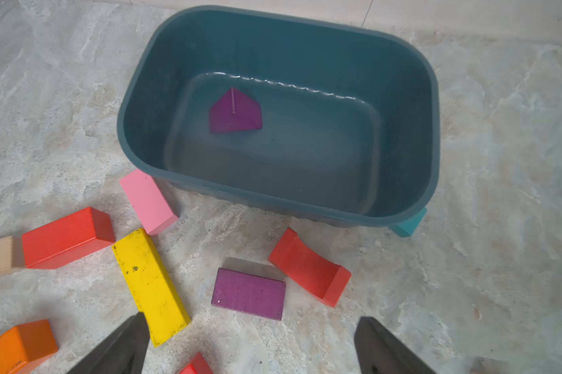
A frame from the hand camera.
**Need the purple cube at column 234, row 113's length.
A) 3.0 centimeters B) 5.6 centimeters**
B

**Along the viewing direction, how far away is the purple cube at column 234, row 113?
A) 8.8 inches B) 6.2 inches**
A

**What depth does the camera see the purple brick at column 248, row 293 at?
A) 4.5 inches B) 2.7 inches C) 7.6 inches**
C

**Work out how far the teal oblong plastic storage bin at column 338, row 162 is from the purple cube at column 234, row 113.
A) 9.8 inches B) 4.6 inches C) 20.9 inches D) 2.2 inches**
B

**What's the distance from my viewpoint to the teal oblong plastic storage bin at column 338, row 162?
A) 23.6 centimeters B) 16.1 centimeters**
A

